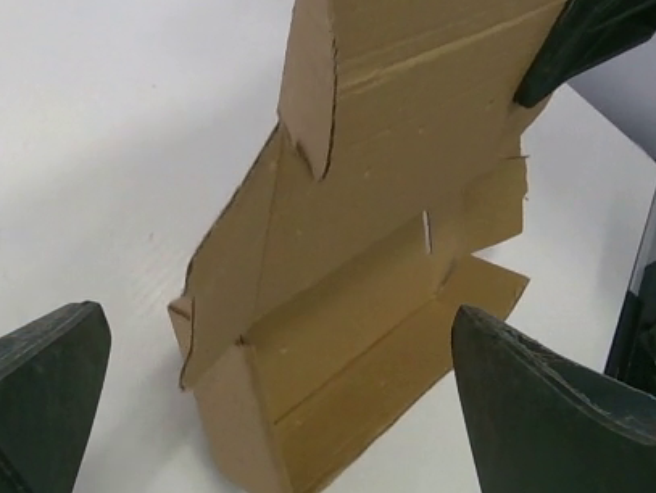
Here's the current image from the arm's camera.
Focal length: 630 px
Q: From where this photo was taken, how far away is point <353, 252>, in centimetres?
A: That's 25.1 cm.
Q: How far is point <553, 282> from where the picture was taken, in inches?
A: 20.1 in from the camera.
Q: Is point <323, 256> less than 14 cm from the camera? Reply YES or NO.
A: NO
